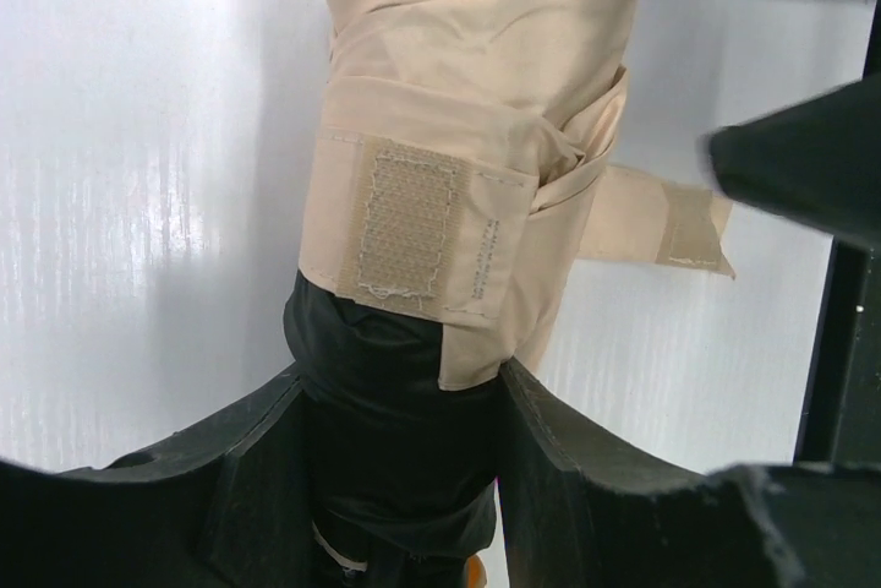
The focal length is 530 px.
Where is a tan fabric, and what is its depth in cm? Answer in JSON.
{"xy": [476, 92], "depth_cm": 9.5}
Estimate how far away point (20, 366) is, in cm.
12.9
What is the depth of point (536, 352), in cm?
12.6
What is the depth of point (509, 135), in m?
0.095
